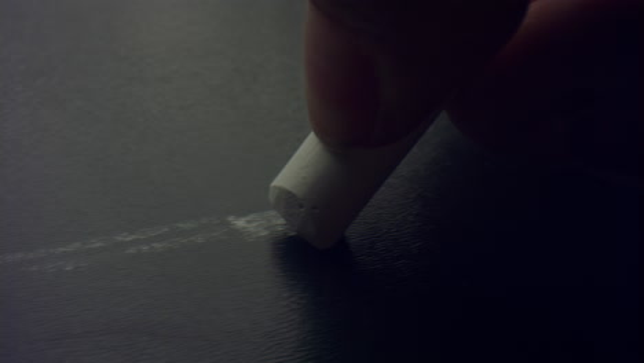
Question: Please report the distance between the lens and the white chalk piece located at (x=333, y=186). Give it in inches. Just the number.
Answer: 6.5

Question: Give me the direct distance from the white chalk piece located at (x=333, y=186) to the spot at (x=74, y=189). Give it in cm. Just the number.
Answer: 4.0

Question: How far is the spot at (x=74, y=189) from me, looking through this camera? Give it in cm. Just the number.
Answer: 18.3

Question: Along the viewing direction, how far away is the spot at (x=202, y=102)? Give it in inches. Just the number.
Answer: 8.0

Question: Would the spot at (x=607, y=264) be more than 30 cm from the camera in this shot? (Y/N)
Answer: N.

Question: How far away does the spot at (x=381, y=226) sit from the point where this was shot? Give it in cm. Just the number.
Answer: 17.5

